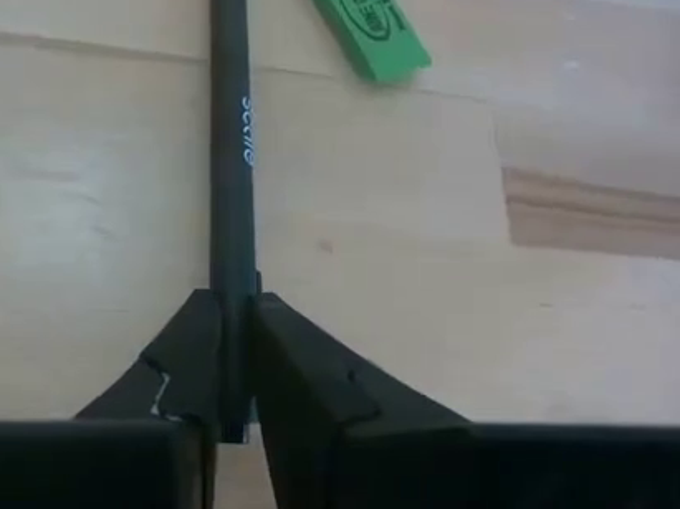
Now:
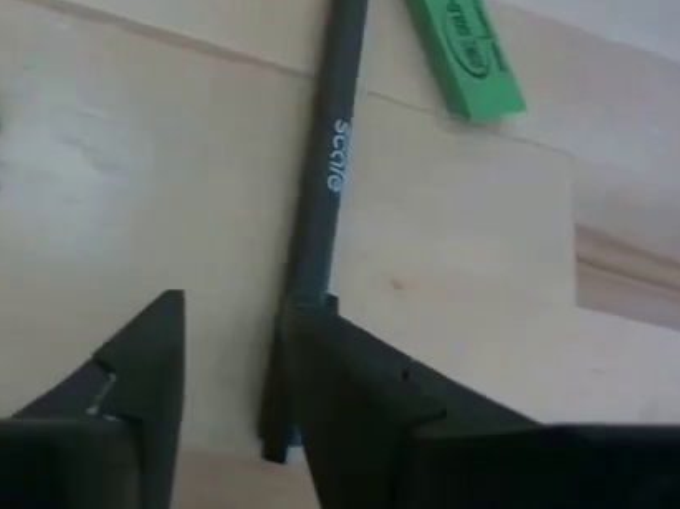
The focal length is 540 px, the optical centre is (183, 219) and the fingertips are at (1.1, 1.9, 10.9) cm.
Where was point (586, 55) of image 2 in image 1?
[488, 4]
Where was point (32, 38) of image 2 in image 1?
out of view
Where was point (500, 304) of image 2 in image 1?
[434, 254]
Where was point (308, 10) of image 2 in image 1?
[201, 2]
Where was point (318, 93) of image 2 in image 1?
[213, 76]
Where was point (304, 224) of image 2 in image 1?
[222, 200]
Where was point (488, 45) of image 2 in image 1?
[386, 8]
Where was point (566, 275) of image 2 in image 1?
[498, 217]
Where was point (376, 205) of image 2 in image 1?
[293, 174]
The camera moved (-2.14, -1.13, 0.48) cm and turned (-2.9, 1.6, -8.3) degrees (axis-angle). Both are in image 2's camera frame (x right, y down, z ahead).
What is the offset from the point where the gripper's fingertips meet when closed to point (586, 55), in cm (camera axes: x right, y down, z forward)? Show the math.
Match in image 1: (488, 4)
Lens distortion: small
Without the rotation = (488, 4) rotated by (2.9, -1.6, 8.3) degrees = (504, 21)
Parallax in x = 504 - 586 = -82 px
Pixels from centre = 504 - 183 = 321 px
Depth = (focal length · move right - pixels from centre · move ahead) / parallax = (540 · (-2.14) - 321 · 0.48) / (-82) = (-1155.6 - 154.08) / (-82) = -1309.68 / (-82) = 16.0 cm
Right of the camera ≈ 12.1 cm
Down from the camera ≈ -4.9 cm
From the fingertips = (right, down, depth) - fingertips = (12.1, -4.9, 16.0) - (1.1, 1.9, 10.9) = (11.0, -6.8, 5.1) cm
Between the fingers? no
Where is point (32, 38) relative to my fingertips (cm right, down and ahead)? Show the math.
Match in image 1: out of view, so can't triangulate
Depth by eye ≈ 12.6 cm
Right of the camera = (x - centre x) · depth / focal length = (32 - 183) · 12.6 / 540 = -3.5 cm
Down from the camera = (y - centre y) · depth / focal length = (38 - 219) · 12.6 / 540 = -4.2 cm
From the fingertips = (right, down, depth) - fingertips = (-3.5, -4.2, 12.6) - (1.1, 1.9, 10.9) = (-4.6, -6.1, 1.7) cm
Between the fingers? no
